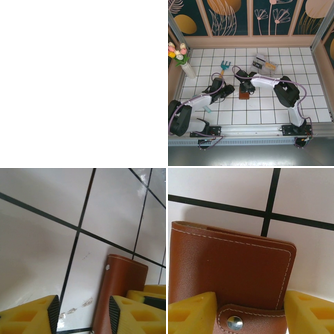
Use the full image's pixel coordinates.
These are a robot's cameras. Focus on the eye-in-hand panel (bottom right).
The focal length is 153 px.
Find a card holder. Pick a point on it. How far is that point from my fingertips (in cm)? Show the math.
Where the fingertips would meet: at (249, 299), depth ≈ 9.3 cm
Card holder: at (231, 264), depth ≈ 8.7 cm
Forward = object depth - fingertip depth = 8.7 - 9.3 = -0.6 cm
Right of the fingertips ≈ -1.1 cm
Down from the fingertips ≈ -2.2 cm
Total distance = √(forward² + right² + down²) = √((-0.6)² + (-1.1)² + (-2.2)²) = 2.5 cm
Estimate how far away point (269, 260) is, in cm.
8.4
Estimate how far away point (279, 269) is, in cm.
8.5
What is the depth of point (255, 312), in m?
0.088
